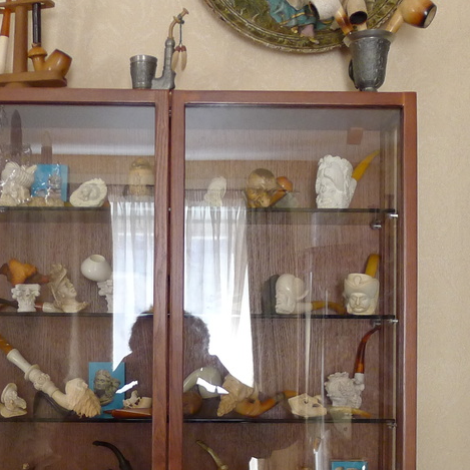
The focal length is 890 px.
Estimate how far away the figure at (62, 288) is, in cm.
113.5
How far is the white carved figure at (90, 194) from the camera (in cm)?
113.5
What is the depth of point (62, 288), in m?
1.114
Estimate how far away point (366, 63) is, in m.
1.100
